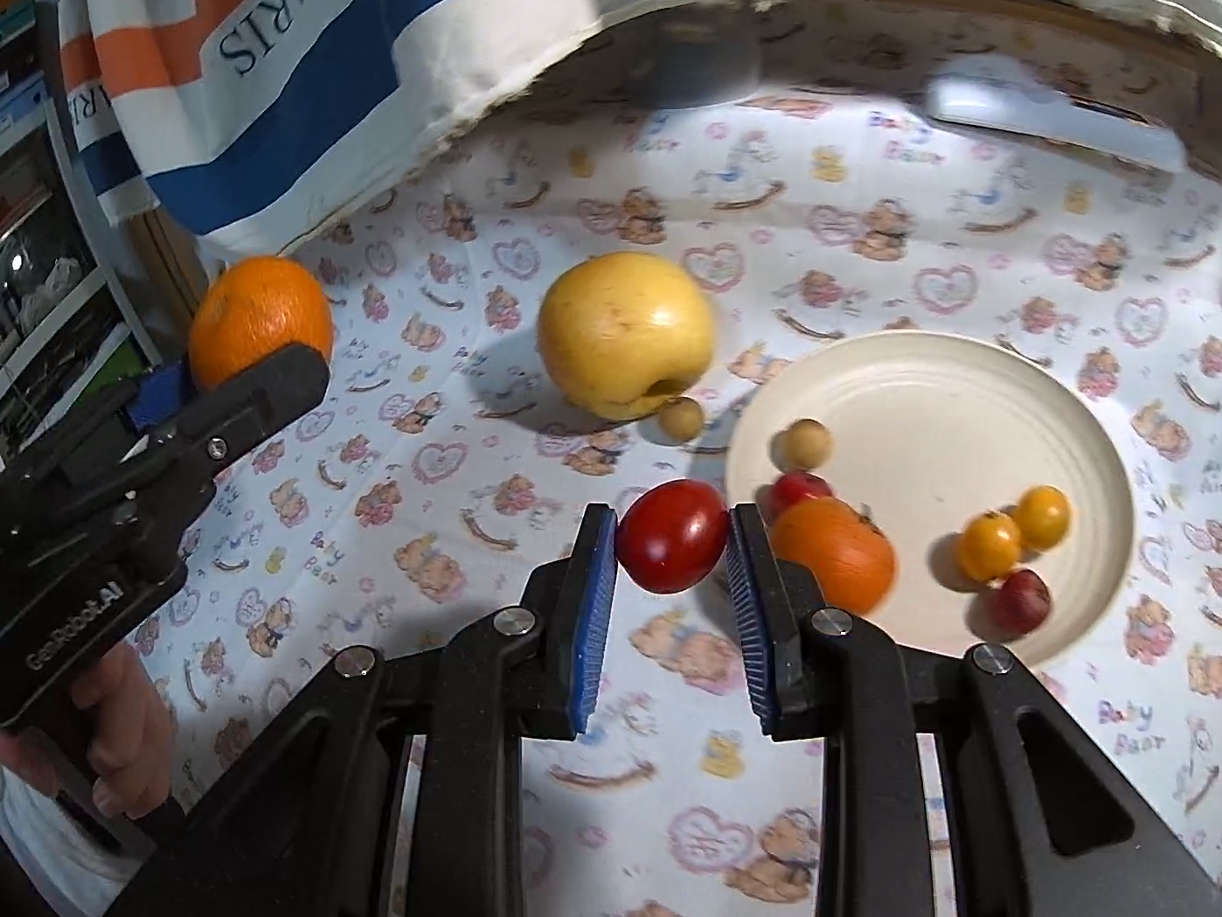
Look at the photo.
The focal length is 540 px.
(1) If air were blown at the small red fruit @ (x=1018, y=606) from the outside inward toward the photo's middle, which way would the small red fruit @ (x=1018, y=606) be pushed, left or right?
Solution: left
(2) If the red tomato @ (x=673, y=534) is nudged a bit to the right in the camera view, does the horizontal gap between it and the small red fruit @ (x=1018, y=606) shrink?
Solution: yes
(3) Imagine walking toward the camera from a point far beyond both objects along its line of sight. Which would you reach second, the yellow apple or the red tomato @ (x=673, y=534)?
Solution: the red tomato
(4) Suppose the length of the yellow apple minus the length of the small red fruit @ (x=1018, y=606) came out below zero. Must something have gone wrong?
Solution: yes
(5) The left gripper takes the yellow apple and the right gripper takes the red tomato @ (x=673, y=534), both held across their width. Which gripper is closed further, right arm or left arm?
Solution: right arm
(6) In top-left-origin pixel coordinates, is the y of the red tomato @ (x=673, y=534) minus the y of the yellow apple positive or negative?
Solution: positive
